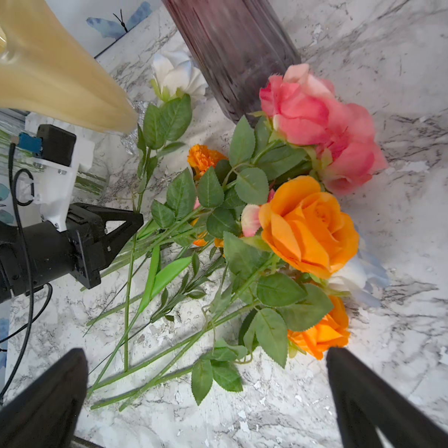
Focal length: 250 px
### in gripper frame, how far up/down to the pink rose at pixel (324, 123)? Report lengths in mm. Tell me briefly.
Go 63 mm up.

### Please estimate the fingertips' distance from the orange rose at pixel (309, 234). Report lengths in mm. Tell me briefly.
That's about 117 mm.

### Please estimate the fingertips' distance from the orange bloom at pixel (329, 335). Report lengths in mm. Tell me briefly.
That's about 170 mm.

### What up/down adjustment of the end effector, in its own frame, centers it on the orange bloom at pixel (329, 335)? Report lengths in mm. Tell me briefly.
Shift 91 mm down.

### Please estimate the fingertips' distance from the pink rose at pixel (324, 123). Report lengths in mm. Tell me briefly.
That's about 199 mm.

